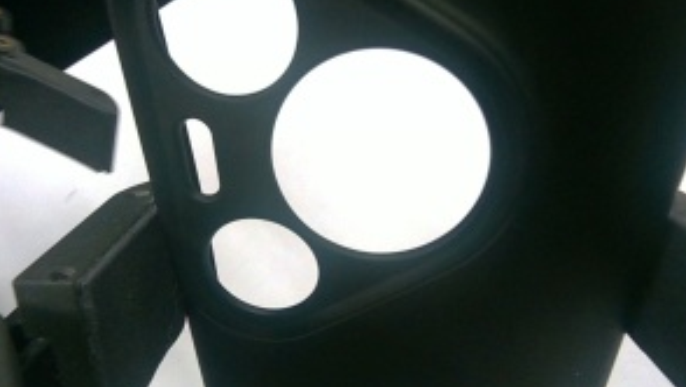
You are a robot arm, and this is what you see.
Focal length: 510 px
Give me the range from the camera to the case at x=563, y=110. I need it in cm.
6.8 centimeters
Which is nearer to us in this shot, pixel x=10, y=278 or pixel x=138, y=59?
Pixel x=138, y=59
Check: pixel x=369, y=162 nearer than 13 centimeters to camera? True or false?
False
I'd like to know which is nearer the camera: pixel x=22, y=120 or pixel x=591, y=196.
Pixel x=591, y=196
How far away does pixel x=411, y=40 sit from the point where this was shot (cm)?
6.8 centimeters
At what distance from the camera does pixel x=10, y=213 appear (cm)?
34.4 centimeters
